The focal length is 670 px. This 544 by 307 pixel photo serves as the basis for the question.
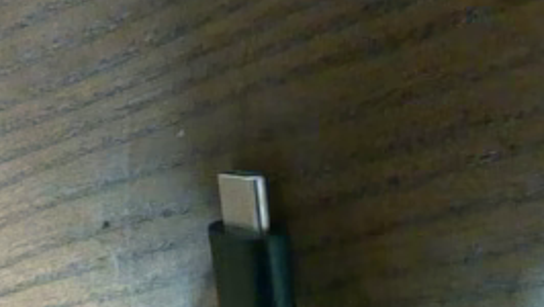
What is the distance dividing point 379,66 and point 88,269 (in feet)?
0.173

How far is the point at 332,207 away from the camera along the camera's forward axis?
8.6 centimetres

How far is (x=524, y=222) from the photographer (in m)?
0.080

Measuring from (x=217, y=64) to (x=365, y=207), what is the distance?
0.026m

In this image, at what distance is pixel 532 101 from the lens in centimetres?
7.6

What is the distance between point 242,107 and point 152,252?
0.026 m

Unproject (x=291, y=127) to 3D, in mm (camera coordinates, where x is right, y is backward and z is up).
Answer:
(2, -84, 3)

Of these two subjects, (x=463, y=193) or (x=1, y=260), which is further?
(x=1, y=260)

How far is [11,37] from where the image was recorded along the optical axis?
8.9 centimetres

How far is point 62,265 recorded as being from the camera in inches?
3.93

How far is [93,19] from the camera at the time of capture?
0.086 metres

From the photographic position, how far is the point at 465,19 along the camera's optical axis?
75 mm

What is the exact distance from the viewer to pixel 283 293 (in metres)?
0.086

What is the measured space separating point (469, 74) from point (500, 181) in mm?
13

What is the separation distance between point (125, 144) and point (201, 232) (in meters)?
0.016

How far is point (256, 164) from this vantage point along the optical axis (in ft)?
0.283

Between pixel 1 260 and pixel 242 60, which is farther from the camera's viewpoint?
pixel 1 260

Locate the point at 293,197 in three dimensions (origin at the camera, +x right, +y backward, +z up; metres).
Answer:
(0.003, -0.087, -0.006)

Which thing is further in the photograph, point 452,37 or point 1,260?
point 1,260

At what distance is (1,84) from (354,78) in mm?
49

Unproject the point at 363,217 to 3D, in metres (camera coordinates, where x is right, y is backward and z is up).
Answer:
(0.012, -0.085, -0.008)
